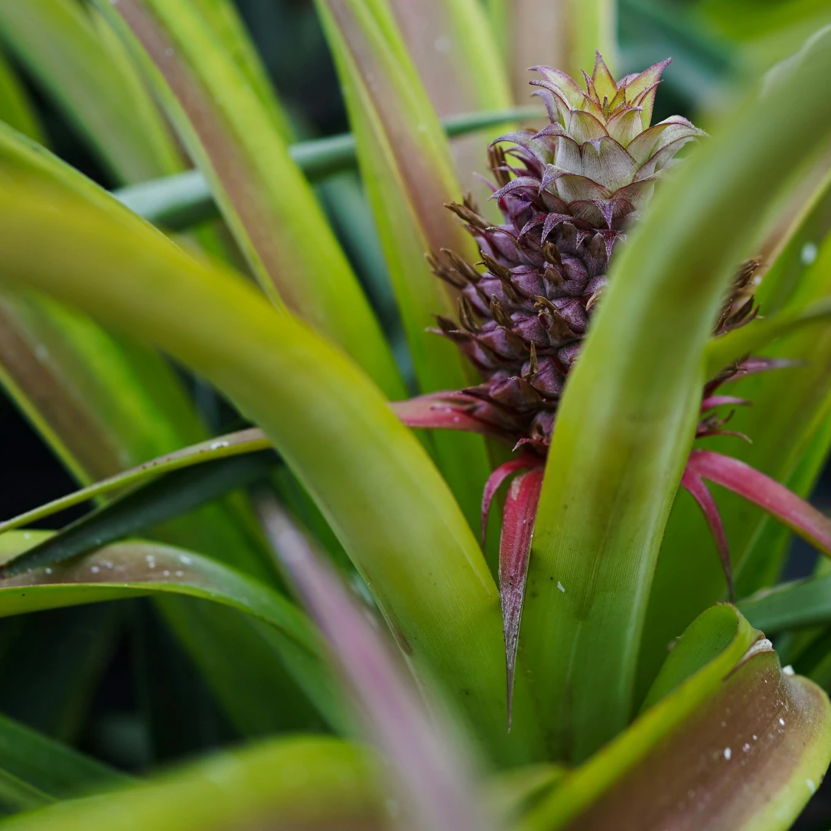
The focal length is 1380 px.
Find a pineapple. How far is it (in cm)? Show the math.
Position in the image: (555, 291)
Edge pixels: (509, 719), (597, 56)
Size in the image = √((597 - 509)² + (719 - 56)²) = 669 px
Actual size ≈ 12.3 cm
Depth = focal length · actual size / size in the image = 1380 · 12.3 / 669 = 25.4 cm
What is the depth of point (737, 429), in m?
0.28
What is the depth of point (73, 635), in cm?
37.4
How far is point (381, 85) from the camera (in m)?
0.29
